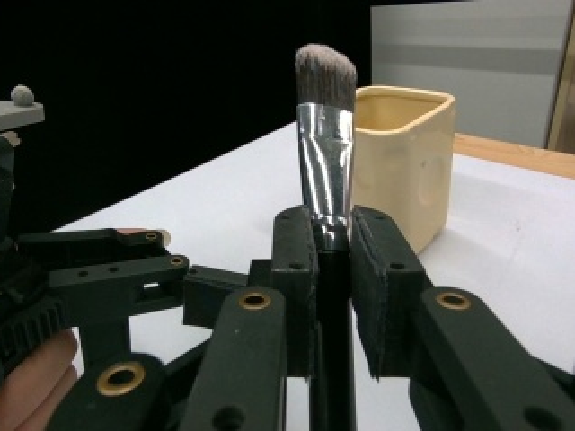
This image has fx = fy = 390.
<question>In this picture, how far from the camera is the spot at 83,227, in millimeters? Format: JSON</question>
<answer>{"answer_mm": 415}</answer>
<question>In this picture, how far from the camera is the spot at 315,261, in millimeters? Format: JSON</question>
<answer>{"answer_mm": 77}</answer>
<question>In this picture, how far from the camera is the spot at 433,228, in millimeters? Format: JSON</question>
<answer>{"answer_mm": 292}</answer>
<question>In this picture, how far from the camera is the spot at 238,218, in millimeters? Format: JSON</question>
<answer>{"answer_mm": 381}</answer>
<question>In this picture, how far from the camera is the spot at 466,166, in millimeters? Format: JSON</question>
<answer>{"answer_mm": 396}</answer>
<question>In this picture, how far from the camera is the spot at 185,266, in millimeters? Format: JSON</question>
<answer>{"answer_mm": 154}</answer>
